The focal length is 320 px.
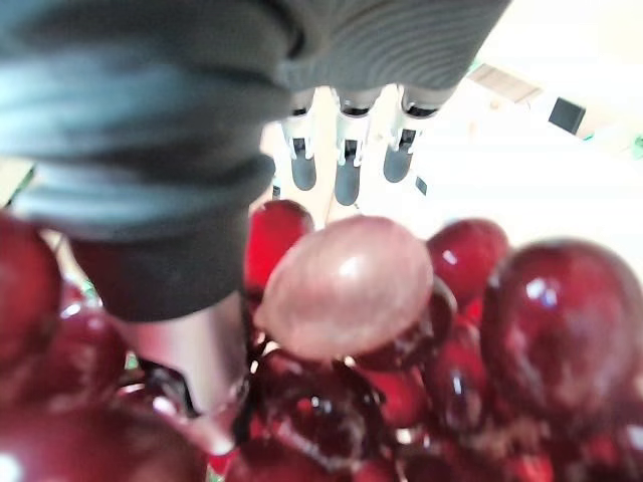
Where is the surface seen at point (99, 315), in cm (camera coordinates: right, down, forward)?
(-4.8, 1.4, 7.4)

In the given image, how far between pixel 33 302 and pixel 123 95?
44 mm

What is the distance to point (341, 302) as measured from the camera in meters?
0.082

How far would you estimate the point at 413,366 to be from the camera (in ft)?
0.286

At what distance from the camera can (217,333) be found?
0.238ft

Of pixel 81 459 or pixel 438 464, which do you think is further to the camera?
pixel 438 464

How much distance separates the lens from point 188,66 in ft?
0.141

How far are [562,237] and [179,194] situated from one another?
8.0cm

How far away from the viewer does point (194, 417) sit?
0.251 ft

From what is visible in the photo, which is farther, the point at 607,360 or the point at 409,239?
the point at 409,239

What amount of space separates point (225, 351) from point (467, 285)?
69mm

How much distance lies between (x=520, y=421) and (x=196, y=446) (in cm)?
7.4

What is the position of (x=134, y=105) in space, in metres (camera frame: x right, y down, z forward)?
(-0.024, -0.021, 0.044)

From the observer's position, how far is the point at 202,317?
0.068 meters

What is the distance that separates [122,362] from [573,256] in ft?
0.332

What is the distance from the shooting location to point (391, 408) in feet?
0.283

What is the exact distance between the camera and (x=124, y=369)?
0.244 ft

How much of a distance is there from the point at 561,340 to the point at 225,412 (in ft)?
0.251

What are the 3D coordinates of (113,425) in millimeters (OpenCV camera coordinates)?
(-38, 33, 62)

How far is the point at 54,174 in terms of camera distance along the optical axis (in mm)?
51
